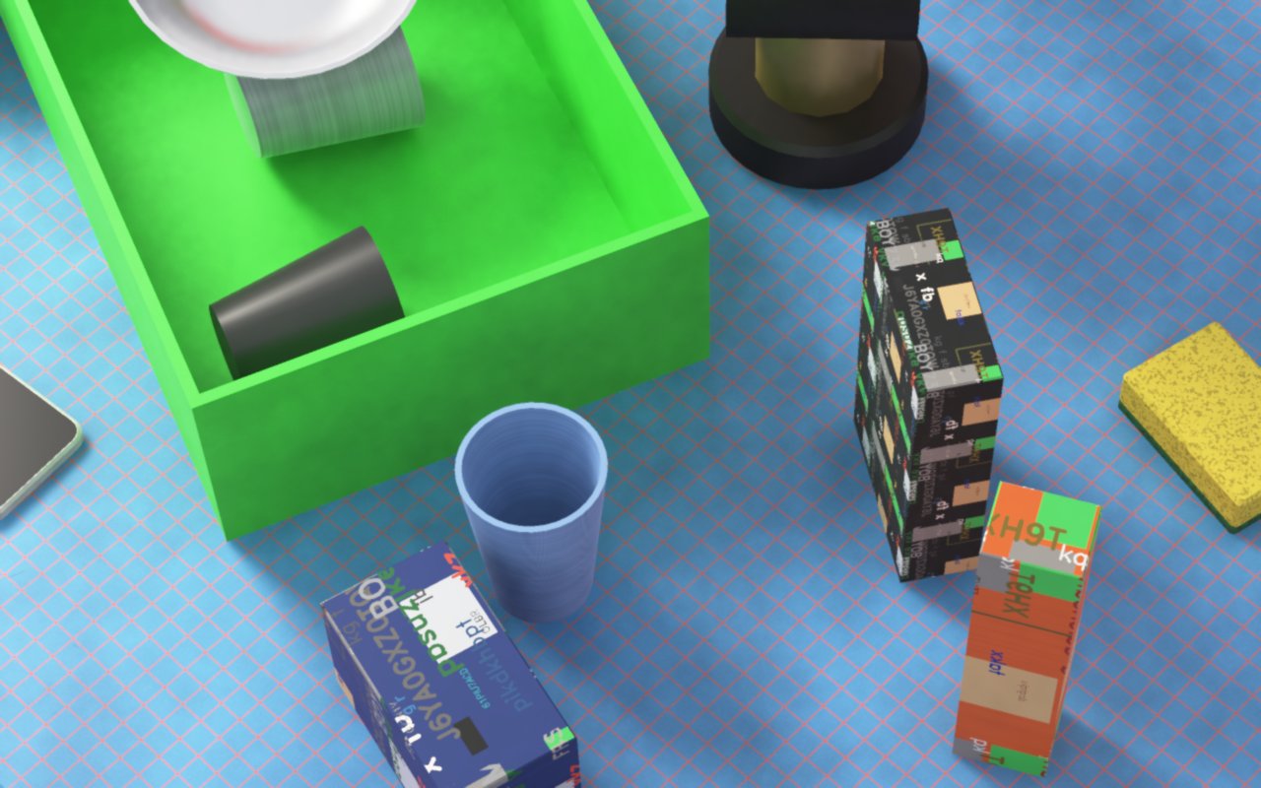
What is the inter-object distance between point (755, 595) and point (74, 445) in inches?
13.69

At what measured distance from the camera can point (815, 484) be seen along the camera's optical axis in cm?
152.2

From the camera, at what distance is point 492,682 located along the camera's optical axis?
54.32 inches

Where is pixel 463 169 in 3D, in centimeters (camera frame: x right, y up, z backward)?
(-8.8, 11.8, -163.1)

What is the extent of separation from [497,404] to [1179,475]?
0.337 m

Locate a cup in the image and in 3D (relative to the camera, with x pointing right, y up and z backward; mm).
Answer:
[306,305], at (-157, 43, -1503)

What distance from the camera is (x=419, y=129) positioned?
64.81 inches

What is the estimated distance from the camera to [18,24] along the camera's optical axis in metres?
1.587

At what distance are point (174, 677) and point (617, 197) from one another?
34.3cm

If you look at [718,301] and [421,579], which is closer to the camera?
[421,579]

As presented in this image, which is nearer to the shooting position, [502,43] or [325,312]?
[325,312]

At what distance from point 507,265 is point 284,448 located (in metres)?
0.187

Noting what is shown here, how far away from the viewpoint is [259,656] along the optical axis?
147.7 cm

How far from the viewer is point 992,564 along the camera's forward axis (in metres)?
1.289

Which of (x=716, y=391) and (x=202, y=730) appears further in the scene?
(x=716, y=391)

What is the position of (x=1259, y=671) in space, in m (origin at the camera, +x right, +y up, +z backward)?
(0.297, -0.131, -1.459)

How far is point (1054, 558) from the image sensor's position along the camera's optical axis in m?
1.281

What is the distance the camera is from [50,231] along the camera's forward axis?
1.619 meters
